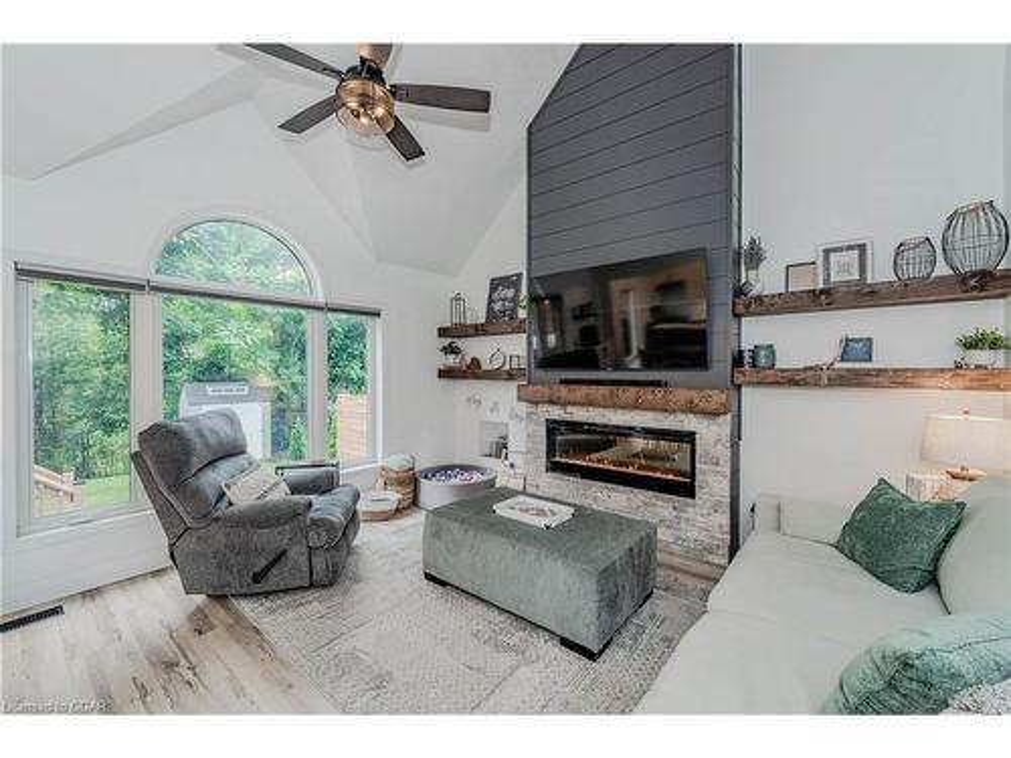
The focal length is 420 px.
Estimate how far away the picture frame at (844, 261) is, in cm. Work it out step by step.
Edges: (818, 263), (871, 263)
Actual span: about 32.1 cm
Apparent span = 871 - 818 = 53 px
Distance from the camera = focal length * actual span / apparent span = 420 * 32.1 / 53 = 254.4 cm
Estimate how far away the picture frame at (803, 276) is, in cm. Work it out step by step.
Edges: (784, 276), (818, 276)
Actual span: about 21.8 cm
Apparent span = 818 - 784 = 34 px
Distance from the camera = focal length * actual span / apparent span = 420 * 21.8 / 34 = 269.3 cm
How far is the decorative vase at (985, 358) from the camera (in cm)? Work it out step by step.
Edges: (961, 358), (1004, 359)
Actual span: about 21.5 cm
Apparent span = sqrt((1004 - 961)^2 + (359 - 358)^2) = 43 px
Distance from the camera = focal length * actual span / apparent span = 420 * 21.5 / 43 = 210.0 cm
